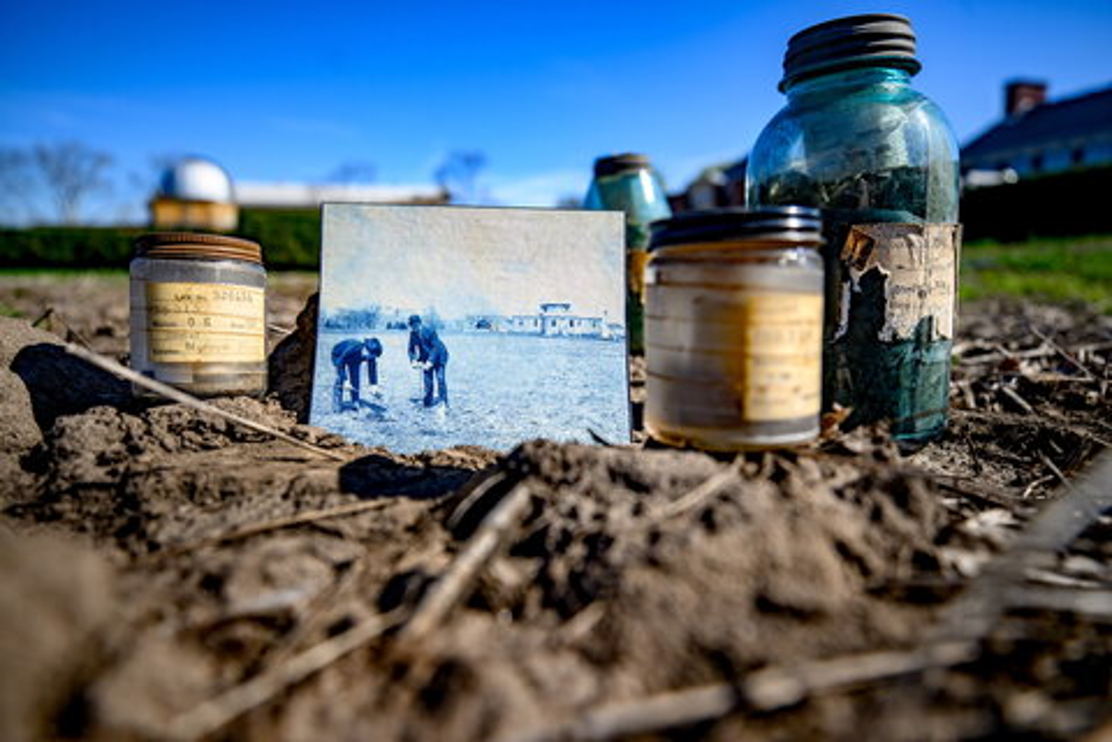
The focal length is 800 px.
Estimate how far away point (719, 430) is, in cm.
32.1
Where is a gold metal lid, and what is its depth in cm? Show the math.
Location: (195, 246)
Edge pixels: (135, 244), (260, 249)
Size in the image = √((260 - 135)² + (249 - 244)²) = 125 px
Real size ≈ 6.7 cm
Distance from the camera = focal length · real size / size in the image = 800 · 6.7 / 125 = 42.9 cm
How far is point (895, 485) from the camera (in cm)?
30.5
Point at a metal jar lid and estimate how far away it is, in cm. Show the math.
Location: (742, 228)
Edge pixels: (654, 230), (821, 223)
Size in the image = √((821 - 654)² + (230 - 223)²) = 167 px
Real size ≈ 6.6 cm
Distance from the camera = focal length · real size / size in the image = 800 · 6.6 / 167 = 31.6 cm
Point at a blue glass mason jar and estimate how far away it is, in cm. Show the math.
Location: (872, 214)
Edge pixels: (839, 19), (909, 446)
Size in the image = √((909 - 839)² + (446 - 19)²) = 433 px
Real size ≈ 21.8 cm
Distance from the camera = focal length · real size / size in the image = 800 · 21.8 / 433 = 40.3 cm
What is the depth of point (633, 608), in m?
0.252
